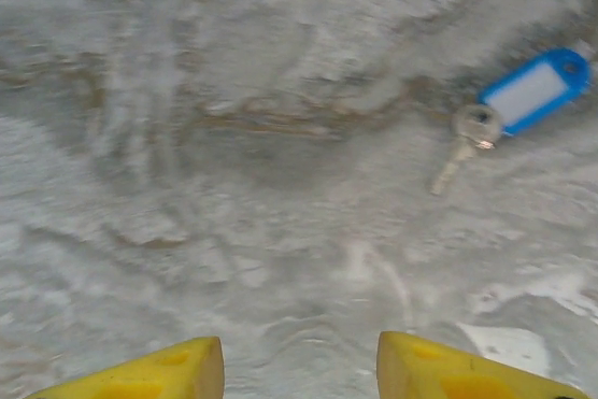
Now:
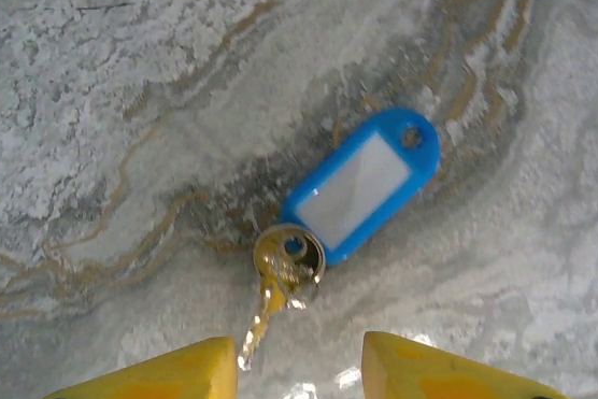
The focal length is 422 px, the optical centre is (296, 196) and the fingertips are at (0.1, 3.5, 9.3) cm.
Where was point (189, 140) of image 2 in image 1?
[427, 51]
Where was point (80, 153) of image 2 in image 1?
[362, 48]
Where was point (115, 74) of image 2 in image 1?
[392, 9]
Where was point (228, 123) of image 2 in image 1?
[452, 44]
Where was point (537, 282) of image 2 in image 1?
out of view
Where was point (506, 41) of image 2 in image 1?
out of view
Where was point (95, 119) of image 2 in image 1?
[375, 31]
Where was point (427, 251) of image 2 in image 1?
[570, 143]
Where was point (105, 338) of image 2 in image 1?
[350, 158]
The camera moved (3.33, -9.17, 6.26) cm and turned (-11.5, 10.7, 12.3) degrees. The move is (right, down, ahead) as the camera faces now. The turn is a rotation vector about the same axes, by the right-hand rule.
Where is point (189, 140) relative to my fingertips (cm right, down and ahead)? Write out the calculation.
In image 1: (427, 51)
Lens distortion: small
Without the rotation = (427, 51) rotated by (11.5, -10.7, -12.3) degrees = (308, -63)
Parallax in y = -63 - 140 = -203 px
Pixels from centre = -63 - 196 = -259 px
Depth = (focal length * move down - pixels from centre * move ahead) / parallax = (422 * (-9.17) - (-259) * 6.26) / (-203) = (-3869.74 - (-1621.34)) / (-203) = -2248.4 / (-203) = 11.1 cm
Right of the camera = (x - centre x) * depth / focal length = (189 - 296) * 11.1 / 422 = -2.8 cm
Down from the camera = (y - centre y) * depth / focal length = (140 - 196) * 11.1 / 422 = -1.5 cm
Offset = (right, down, depth) - fingertips = (-2.8, -1.5, 11.1) - (0.1, 3.5, 9.3) = (-2.9, -5.0, 1.8) cm
If I closed now, would that point be between the fingertips? no
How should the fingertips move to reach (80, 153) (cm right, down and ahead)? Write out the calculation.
In image 1: (362, 48)
Lens distortion: small
Without the rotation = (362, 48) rotated by (11.5, -10.7, -12.3) degrees = (240, -58)
Parallax in y = -58 - 153 = -211 px
Pixels from centre = -58 - 196 = -254 px
Depth = (focal length * move down - pixels from centre * move ahead) / parallax = (422 * (-9.17) - (-254) * 6.26) / (-211) = (-3869.74 - (-1590.04)) / (-211) = -2279.7 / (-211) = 10.8 cm
Right of the camera = (x - centre x) * depth / focal length = (80 - 296) * 10.8 / 422 = -5.5 cm
Down from the camera = (y - centre y) * depth / focal length = (153 - 196) * 10.8 / 422 = -1.1 cm
Offset = (right, down, depth) - fingertips = (-5.5, -1.1, 10.8) - (0.1, 3.5, 9.3) = (-5.6, -4.6, 1.5) cm
If I closed now, would that point be between the fingertips? no
